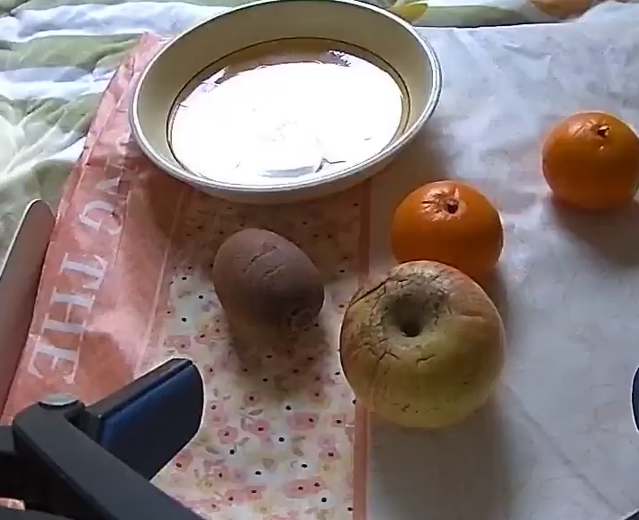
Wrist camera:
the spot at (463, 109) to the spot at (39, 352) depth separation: 10 cm
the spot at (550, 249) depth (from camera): 36 cm
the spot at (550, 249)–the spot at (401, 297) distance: 12 cm
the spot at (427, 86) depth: 41 cm
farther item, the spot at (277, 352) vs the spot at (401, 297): the spot at (277, 352)
